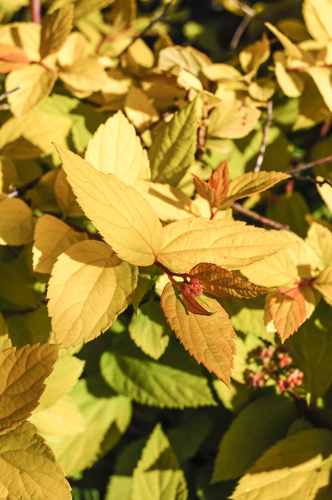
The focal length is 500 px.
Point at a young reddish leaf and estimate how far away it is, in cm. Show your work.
Location: (202, 332)
Opposite edges: (165, 287), (230, 382)
Size in the image = √((230 − 165)² + (382 − 287)²) = 115 px
Actual size ≈ 3.4 cm
Distance = focal length × actual size / size in the image = 500 × 3.4 / 115 = 14.8 cm
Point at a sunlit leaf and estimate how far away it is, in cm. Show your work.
Location: (115, 211)
Opposite edges: (57, 146), (156, 256)
Size in the image = √((156 − 57)² + (256 − 146)²) = 148 px
Actual size ≈ 4.4 cm
Distance = focal length × actual size / size in the image = 500 × 4.4 / 148 = 14.9 cm
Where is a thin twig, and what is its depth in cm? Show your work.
Location: (264, 137)
Opposite edges: (257, 171), (271, 99)
Size in the image = √((271 − 257)² + (171 − 99)²) = 73 px
Actual size ≈ 3.3 cm
Distance = focal length × actual size / size in the image = 500 × 3.3 / 73 = 22.6 cm
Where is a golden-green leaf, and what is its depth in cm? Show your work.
Location: (217, 243)
Opposite edges: (164, 245), (289, 242)
Size in the image = √((289 − 164)² + (245 − 242)²) = 125 px
Actual size ≈ 4.0 cm
Distance = focal length × actual size / size in the image = 500 × 4.0 / 125 = 16.0 cm
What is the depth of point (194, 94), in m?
0.21
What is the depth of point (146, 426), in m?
0.27
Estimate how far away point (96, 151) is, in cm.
17.0
